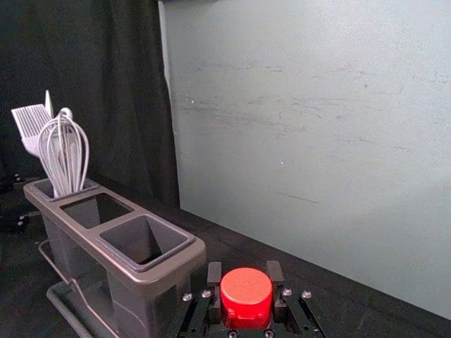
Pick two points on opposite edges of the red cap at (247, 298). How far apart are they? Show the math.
Real span ≈ 2.4 cm
Edges: (220, 298), (273, 298)
Span in pixels = 273 - 220 = 53 px
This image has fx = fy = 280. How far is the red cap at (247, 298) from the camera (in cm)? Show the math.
Distance = focal length · real span / span in pixels = 280 · 2.4 / 53 = 12.7 cm
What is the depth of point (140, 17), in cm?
82.4
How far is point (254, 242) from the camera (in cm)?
48.6
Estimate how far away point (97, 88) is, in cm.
81.9
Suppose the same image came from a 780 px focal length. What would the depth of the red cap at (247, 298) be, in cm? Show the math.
Distance = focal length · real span / span in pixels = 780 · 2.4 / 53 = 35.3 cm
